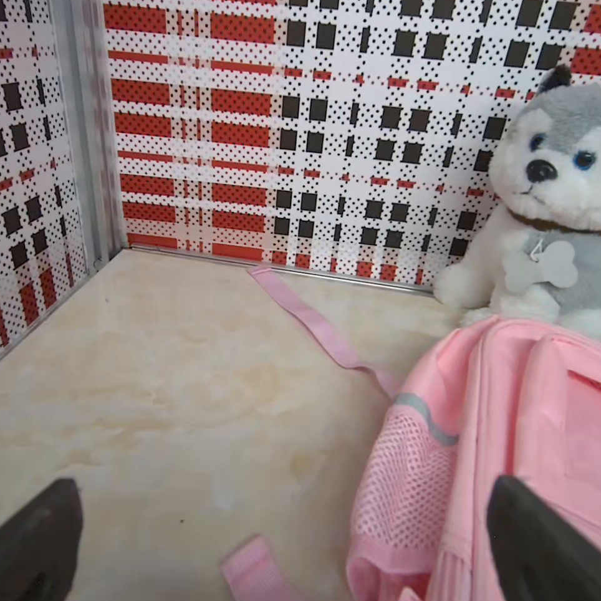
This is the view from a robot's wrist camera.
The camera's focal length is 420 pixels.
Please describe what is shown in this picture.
A pink backpack with a mesh side pocket and a grey and white plush dog rest on a beige marbled surface, with red, black and white patterned panels behind them and dark gripper fingers at the lower edges.
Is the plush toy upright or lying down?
The plush toy is sitting upright.
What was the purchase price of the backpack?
The photo cannot show that.
Should the jaws be shifted right to match up with the loose pink strap seen at [298, 313]? Answer yes or no.
yes
